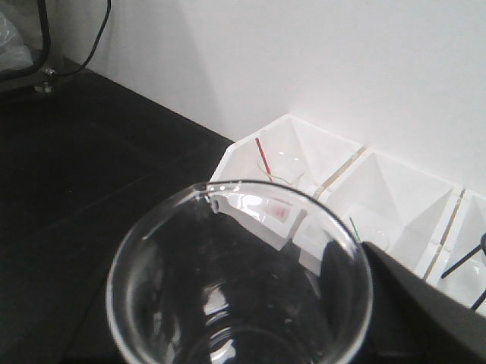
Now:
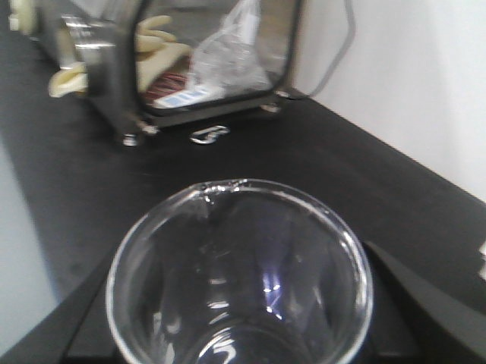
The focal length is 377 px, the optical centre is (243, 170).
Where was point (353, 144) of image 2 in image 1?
[132, 114]
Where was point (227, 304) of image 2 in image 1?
moved
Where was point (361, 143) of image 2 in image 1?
[142, 112]
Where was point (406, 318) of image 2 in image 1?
on the gripper
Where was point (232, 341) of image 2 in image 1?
moved
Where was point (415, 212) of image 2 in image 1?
[178, 168]
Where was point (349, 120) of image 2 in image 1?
[136, 91]
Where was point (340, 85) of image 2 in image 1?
[119, 56]
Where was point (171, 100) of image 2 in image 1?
out of view
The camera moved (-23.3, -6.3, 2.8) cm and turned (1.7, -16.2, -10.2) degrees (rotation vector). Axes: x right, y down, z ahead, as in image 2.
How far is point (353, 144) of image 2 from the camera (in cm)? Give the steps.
Same point in image 1: (132, 114)
Lens distortion: small
Corrected for the turn = (132, 114) rotated by (-1.7, 16.2, 10.2) degrees = (251, 119)
Parallax in x = 251 - 353 = -102 px
Pixels from centre = 251 - 243 = 8 px
Depth = (focal length · move right - pixels from centre · move ahead) / parallax = (377 · (-23.3) - 8 · 2.8) / (-102) = (-8784.1 - 22.4) / (-102) = -8806.5 / (-102) = 86.3 cm
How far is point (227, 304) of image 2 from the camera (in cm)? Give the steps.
Same point in image 1: it moved, so can't triangulate
Estimated depth ≈ 12.3 cm
